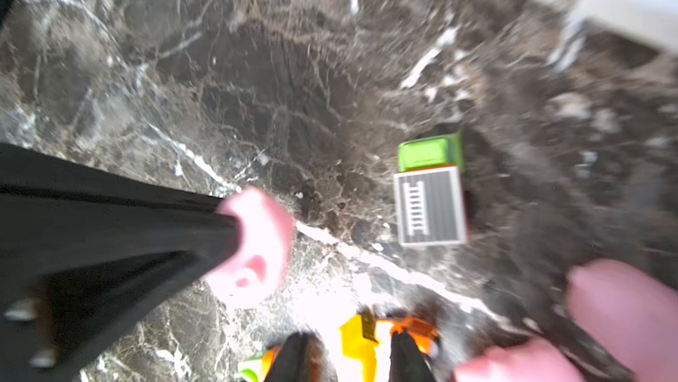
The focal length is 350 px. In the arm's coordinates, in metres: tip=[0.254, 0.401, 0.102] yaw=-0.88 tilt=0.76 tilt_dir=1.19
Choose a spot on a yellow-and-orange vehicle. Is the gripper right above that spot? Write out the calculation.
Yellow-and-orange vehicle: pixel (361, 360)
Going straight down, the gripper lands at: (417, 287)
Error right in the picture ≈ -0.021 m
Error up in the picture ≈ -0.027 m
Picture right, in the arm's axes = (cos(yaw), sin(yaw)) = (cos(-0.88), sin(-0.88)) = (0.637, -0.771)
Picture up, in the arm's axes = (-sin(yaw), cos(yaw)) = (0.771, 0.637)
Move = error right × picture right + error up × picture up = -0.021 × (0.637, -0.771) + (-0.027) × (0.771, 0.637) = (-0.034, -0.001) m
Goal = tip + move = (0.254, 0.401) + (-0.034, -0.001) = (0.220, 0.400) m
Length of the move = √((-0.034)² + (-0.001)²) = 0.034 m
Lined up (within 0.02 m)? 0.034 ≥ 0.02, so no
